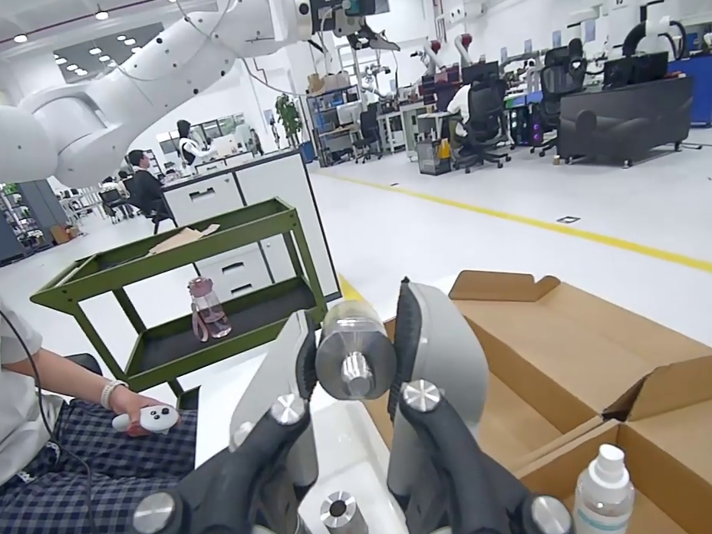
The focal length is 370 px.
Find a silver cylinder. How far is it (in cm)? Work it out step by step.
Pixel: (341, 515)
Edges: (327, 530), (361, 513)
Span in pixels = sqrt((361 - 327)^2 + (530 - 513)^2) = 38 px
Actual span: about 3.5 cm
Distance = focal length * actual span / span in pixels = 370 * 3.5 / 38 = 34.1 cm
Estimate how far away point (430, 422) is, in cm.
8.4
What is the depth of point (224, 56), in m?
0.523
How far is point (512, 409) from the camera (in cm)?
46.6
